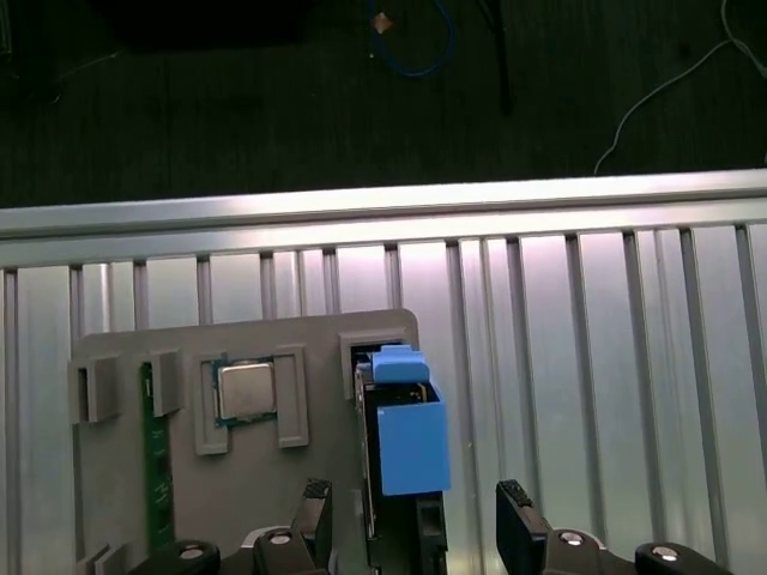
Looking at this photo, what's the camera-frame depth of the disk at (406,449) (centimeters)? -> about 13.9 cm
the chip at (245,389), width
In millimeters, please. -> about 32 mm
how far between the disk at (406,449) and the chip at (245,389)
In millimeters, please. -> about 163 mm
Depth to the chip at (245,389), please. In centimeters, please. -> about 27.6 cm
